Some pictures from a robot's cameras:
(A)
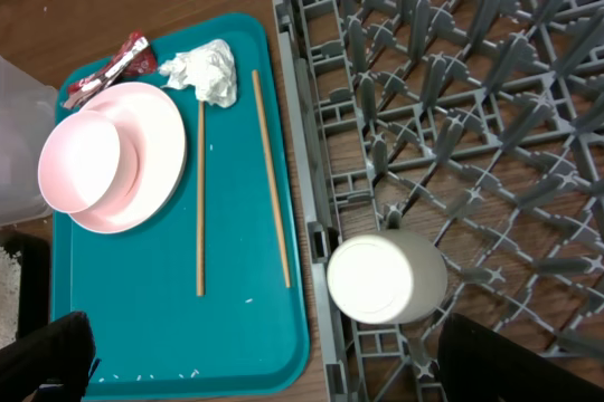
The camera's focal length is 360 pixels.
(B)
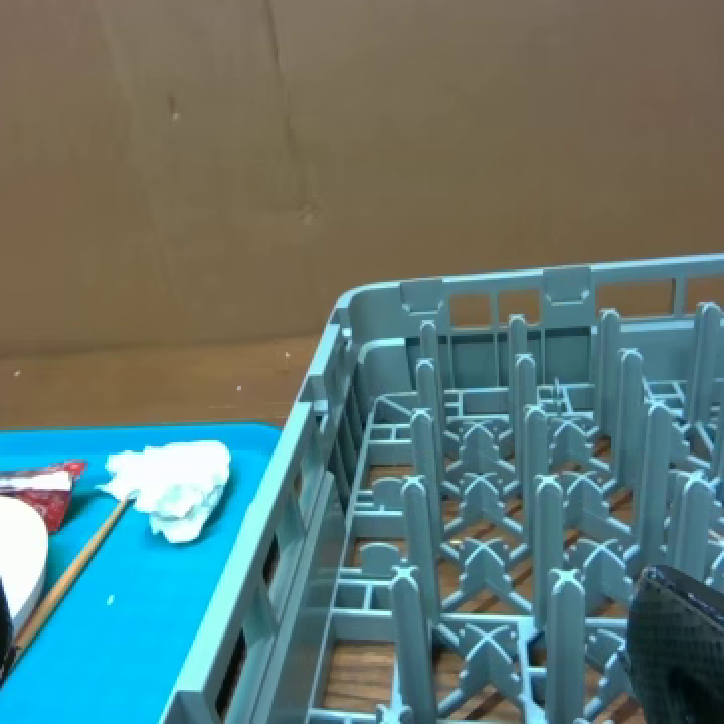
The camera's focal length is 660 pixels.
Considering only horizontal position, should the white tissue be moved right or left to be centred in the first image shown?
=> right
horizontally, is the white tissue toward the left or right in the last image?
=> left
